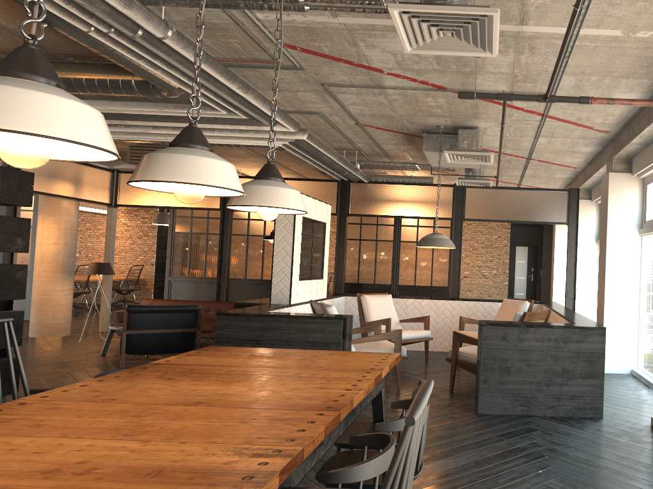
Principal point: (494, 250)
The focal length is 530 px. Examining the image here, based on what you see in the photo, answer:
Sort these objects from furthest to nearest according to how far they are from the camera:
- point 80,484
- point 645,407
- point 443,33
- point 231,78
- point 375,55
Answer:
point 645,407
point 375,55
point 231,78
point 443,33
point 80,484

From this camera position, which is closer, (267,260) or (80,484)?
(80,484)

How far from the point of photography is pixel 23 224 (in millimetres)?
4373

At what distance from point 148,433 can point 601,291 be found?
20.4ft

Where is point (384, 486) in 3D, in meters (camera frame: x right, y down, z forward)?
(-0.21, 0.46, 1.04)

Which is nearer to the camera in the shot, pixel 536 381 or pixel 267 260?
pixel 536 381

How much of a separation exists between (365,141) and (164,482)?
22.7ft

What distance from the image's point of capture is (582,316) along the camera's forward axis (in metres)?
5.88

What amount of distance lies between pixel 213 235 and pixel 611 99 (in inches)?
334

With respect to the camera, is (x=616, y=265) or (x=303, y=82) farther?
(x=616, y=265)

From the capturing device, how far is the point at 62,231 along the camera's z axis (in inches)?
322

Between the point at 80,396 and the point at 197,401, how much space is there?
43 cm

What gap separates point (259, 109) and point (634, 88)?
3.61 metres

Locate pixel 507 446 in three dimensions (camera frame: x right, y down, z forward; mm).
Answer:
(98, 1468, 3963)

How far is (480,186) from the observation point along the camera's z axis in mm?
9057

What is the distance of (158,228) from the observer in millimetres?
13768

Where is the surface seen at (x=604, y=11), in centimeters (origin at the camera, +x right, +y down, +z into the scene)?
(74, -162, 360)

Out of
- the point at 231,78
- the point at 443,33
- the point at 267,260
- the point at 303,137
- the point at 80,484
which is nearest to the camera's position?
the point at 80,484

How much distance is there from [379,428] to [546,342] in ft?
9.54

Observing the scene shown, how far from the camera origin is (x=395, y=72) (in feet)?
16.1

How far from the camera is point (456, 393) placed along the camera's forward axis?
218 inches

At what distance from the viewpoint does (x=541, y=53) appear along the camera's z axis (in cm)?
435

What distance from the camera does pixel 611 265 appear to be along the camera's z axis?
7.06 m
